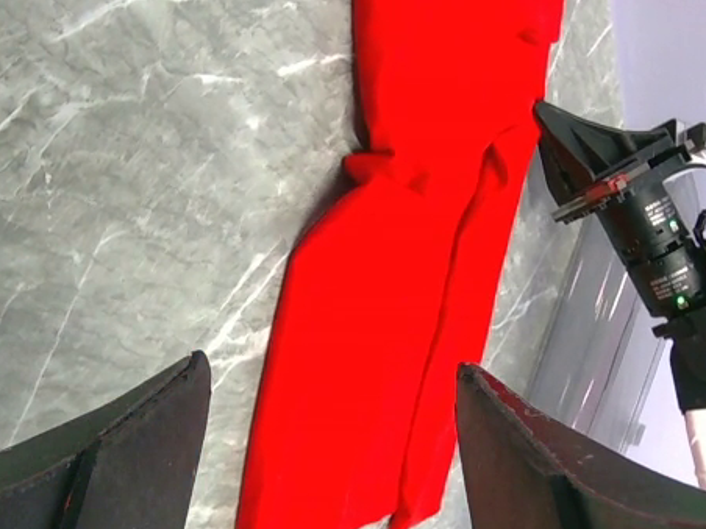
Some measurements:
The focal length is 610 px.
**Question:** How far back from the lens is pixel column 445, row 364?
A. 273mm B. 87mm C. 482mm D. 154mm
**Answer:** C.

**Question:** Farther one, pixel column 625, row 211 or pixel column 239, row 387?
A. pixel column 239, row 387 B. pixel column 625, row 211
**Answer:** B.

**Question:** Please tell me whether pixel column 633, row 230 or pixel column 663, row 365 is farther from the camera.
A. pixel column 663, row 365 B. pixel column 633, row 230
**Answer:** A.

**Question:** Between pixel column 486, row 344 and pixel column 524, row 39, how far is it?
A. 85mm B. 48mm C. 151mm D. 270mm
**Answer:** D.

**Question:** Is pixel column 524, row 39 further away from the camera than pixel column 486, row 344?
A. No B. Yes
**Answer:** A.

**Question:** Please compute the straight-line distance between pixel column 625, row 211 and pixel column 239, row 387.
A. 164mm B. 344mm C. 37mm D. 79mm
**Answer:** B.

